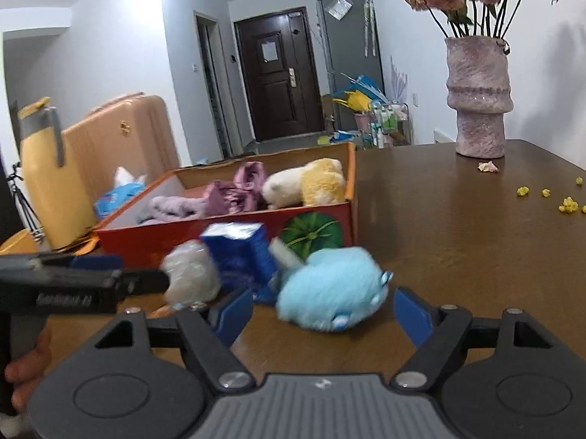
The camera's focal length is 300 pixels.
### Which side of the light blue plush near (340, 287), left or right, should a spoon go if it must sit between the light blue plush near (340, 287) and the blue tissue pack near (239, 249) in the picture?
left

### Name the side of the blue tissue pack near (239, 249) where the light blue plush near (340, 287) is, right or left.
right

